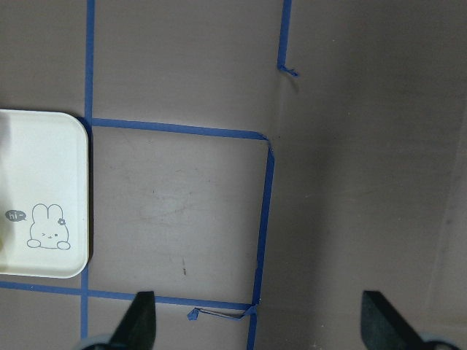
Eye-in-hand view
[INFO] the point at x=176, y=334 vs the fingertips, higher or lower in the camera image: lower
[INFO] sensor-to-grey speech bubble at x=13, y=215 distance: 45.6 cm
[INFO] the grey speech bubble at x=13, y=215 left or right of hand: left
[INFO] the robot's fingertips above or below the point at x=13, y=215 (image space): below
